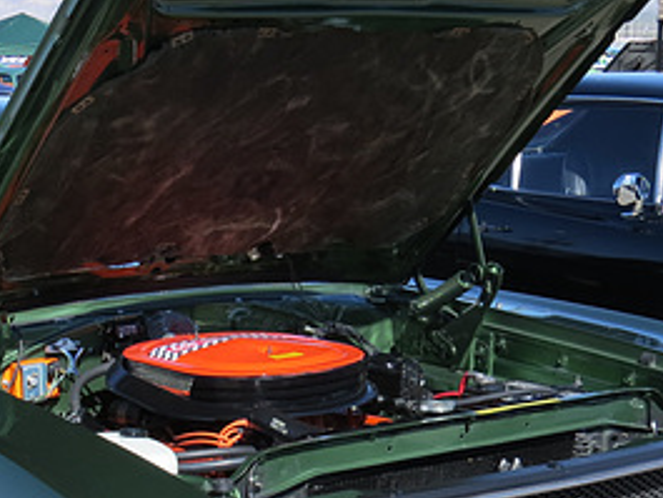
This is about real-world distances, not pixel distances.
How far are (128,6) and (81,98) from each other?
0.28 metres

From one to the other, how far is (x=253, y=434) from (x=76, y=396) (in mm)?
408

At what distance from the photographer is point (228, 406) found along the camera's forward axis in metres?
3.27

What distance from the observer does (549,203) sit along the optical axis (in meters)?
6.65

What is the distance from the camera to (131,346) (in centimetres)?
367

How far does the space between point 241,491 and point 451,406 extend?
1.05 m

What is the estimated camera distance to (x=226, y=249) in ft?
13.6

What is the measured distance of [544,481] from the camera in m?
2.91

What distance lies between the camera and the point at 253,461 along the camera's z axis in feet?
8.95

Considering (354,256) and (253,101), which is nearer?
(253,101)

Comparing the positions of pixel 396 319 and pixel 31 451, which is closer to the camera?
pixel 31 451

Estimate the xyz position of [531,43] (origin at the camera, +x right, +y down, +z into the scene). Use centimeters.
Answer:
(50, -51, 399)

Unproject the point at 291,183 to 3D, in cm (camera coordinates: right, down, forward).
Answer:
(-11, -17, 408)

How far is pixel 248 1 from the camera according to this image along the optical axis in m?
3.34

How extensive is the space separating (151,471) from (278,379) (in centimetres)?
69

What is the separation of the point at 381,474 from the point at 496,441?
0.31m

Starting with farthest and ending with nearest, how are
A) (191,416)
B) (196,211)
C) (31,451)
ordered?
(196,211), (191,416), (31,451)

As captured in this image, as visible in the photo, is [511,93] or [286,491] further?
[511,93]

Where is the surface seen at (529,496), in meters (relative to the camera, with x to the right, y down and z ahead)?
(0.37, 0.47, 2.94)

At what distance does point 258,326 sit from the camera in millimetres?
4181

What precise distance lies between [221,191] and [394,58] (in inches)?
21.2

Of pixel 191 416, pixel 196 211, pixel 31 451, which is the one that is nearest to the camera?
pixel 31 451

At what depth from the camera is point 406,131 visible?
4.10 meters
